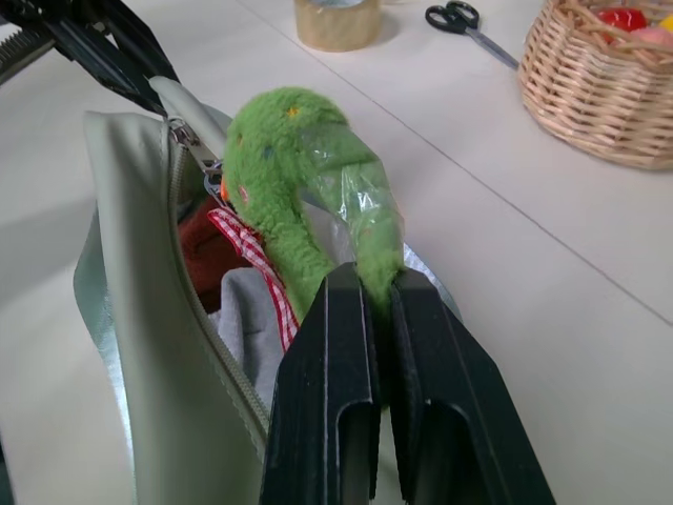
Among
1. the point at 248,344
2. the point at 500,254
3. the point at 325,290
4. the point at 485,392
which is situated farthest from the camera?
the point at 500,254

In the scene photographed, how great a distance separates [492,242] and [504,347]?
8.4cm

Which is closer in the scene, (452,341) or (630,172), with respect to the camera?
(452,341)

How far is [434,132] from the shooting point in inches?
15.22

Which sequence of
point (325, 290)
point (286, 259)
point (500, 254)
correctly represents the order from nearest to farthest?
point (325, 290), point (286, 259), point (500, 254)

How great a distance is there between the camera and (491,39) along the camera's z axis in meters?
0.48

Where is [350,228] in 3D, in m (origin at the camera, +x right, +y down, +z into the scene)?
(0.005, -0.006, 0.096)

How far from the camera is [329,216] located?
0.10m

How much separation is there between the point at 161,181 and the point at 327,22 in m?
0.38

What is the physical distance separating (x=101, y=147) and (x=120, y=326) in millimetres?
72

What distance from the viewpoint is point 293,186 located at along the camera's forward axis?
105 millimetres

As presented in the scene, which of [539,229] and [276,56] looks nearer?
[539,229]

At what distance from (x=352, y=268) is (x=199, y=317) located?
5.9 cm

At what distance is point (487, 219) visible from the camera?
32.5cm

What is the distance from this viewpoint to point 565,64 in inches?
13.16

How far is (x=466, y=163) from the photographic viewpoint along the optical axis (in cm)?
36.1

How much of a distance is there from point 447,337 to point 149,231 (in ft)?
0.34

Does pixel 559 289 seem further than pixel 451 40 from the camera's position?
No

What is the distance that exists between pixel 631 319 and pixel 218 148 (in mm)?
282

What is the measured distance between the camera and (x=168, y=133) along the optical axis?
15.6cm

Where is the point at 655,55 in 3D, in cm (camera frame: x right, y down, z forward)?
(22.9, -13.9, 28.7)

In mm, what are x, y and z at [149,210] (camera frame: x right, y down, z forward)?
(-60, -14, 140)

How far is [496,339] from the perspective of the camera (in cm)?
26.8
